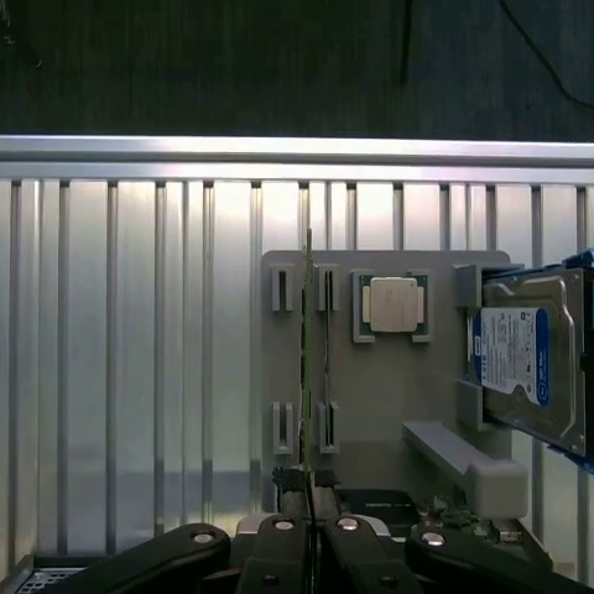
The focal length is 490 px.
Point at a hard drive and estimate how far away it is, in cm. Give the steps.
Position in the image: (545, 343)
Endpoints: (543, 440), (550, 267)
Span in pixels = sqrt((550 - 543)^2 + (440 - 267)^2) = 173 px
True span: about 10.3 cm
Depth = focal length * true span / span in pixels = 490 * 10.3 / 173 = 29.2 cm
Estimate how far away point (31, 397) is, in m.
0.398
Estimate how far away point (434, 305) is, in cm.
40.2
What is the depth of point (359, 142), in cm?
41.2
